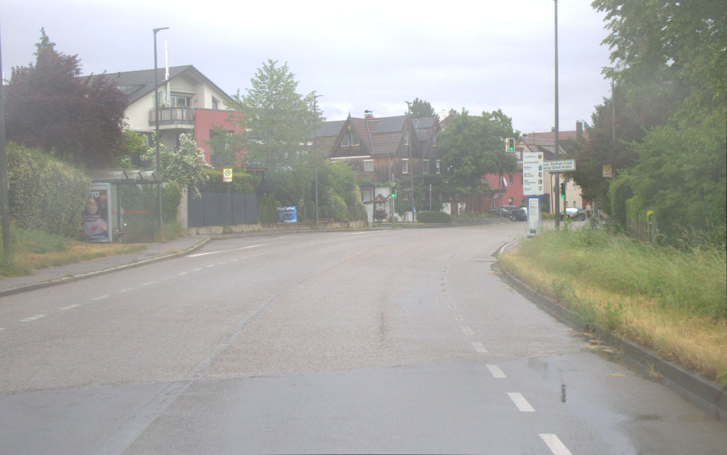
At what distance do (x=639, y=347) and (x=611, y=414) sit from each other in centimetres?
363

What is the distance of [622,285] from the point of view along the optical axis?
19506 mm

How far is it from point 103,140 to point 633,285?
99.4ft

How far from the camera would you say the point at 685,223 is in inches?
1358

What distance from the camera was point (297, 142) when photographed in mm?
79829

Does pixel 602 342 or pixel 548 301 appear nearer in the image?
pixel 602 342

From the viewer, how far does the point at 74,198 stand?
4122cm

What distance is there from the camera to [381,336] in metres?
15.5

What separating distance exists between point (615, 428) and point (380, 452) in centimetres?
189

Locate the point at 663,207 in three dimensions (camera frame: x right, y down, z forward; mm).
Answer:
(9952, -506, 42730)

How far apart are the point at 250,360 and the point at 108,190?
32.6m

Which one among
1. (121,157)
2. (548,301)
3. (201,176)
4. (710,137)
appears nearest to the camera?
(548,301)

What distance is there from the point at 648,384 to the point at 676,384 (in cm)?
31

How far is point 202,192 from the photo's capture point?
2363 inches

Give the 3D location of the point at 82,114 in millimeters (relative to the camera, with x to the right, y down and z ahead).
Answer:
(-9619, -3707, 44769)

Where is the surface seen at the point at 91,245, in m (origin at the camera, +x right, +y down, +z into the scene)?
(-7.90, 0.66, 37.96)

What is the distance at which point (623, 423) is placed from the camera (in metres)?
9.36

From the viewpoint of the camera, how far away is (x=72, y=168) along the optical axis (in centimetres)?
4098

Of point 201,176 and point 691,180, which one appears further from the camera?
point 201,176

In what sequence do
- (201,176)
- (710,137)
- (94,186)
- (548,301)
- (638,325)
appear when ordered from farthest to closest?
(201,176) → (94,186) → (710,137) → (548,301) → (638,325)

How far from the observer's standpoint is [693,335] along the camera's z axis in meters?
12.9

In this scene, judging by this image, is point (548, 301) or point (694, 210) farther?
point (694, 210)

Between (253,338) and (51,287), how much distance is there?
860cm
